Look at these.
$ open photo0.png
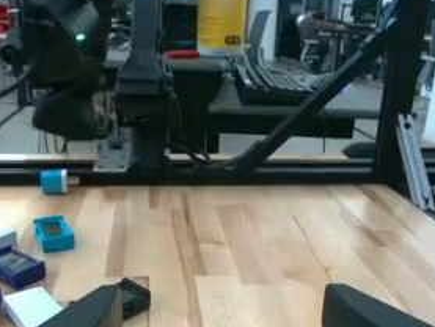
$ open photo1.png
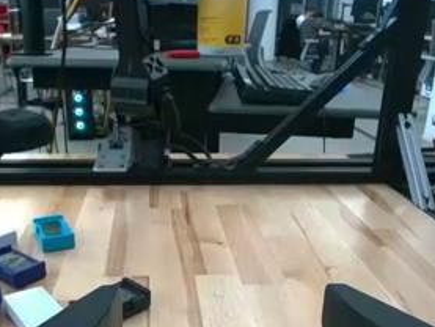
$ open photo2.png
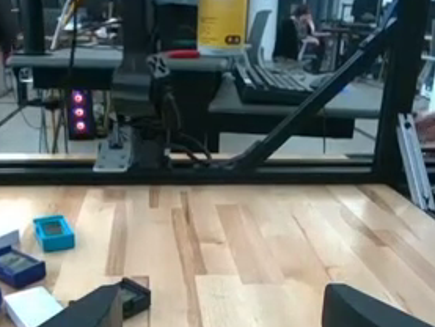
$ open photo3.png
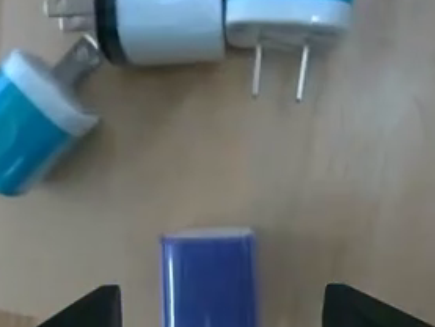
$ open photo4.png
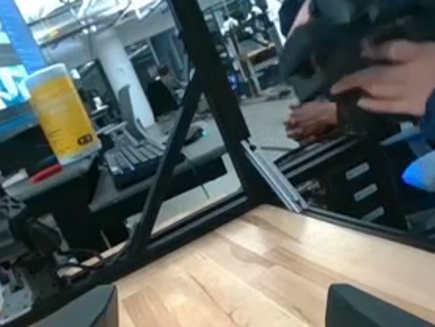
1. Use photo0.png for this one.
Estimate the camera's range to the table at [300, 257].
546 mm
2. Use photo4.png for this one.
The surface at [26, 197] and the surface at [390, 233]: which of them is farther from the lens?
The surface at [26, 197]
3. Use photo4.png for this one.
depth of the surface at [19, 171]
1166 mm
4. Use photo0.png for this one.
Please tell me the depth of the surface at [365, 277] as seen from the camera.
510 mm
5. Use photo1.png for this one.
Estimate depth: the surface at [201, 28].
1189 mm
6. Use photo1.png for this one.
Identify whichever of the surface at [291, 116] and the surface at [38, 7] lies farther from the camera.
The surface at [38, 7]
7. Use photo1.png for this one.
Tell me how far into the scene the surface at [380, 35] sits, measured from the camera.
759 mm
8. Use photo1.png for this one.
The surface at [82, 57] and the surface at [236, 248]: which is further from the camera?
The surface at [82, 57]
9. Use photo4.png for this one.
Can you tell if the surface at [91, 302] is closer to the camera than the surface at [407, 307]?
Yes
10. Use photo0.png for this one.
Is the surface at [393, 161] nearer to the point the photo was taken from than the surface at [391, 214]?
No
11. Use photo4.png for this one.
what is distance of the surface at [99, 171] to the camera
1195 mm
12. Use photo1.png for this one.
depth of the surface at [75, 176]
747 mm
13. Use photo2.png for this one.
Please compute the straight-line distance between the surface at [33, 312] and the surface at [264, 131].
727 mm
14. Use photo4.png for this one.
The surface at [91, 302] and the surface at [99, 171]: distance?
1135 mm
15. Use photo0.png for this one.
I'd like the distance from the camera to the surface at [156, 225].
609 mm
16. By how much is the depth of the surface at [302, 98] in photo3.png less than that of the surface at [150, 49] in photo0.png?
544 mm
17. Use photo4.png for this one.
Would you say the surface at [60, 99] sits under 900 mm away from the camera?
No
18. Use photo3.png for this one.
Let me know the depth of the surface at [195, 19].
132 mm
